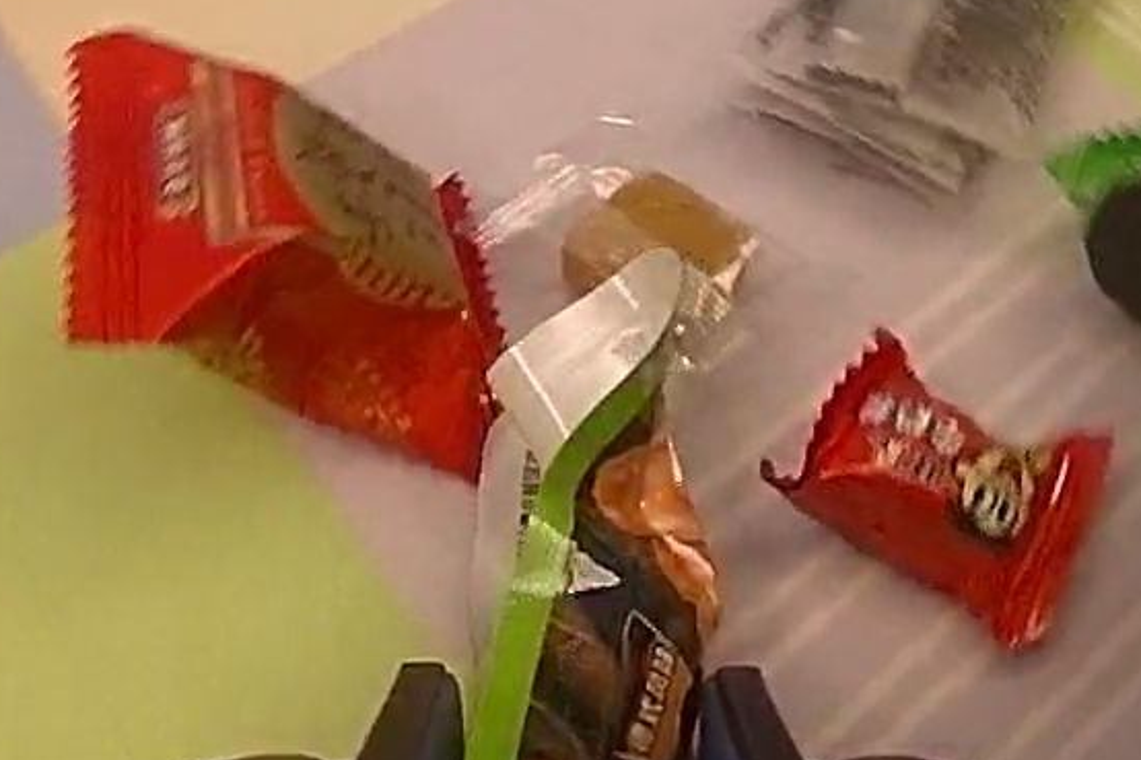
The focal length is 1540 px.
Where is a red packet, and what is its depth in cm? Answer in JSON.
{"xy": [244, 229], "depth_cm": 17.4}
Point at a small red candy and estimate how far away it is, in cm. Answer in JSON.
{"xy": [977, 517], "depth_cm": 17.8}
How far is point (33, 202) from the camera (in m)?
0.231
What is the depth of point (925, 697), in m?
0.180
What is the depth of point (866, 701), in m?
0.180
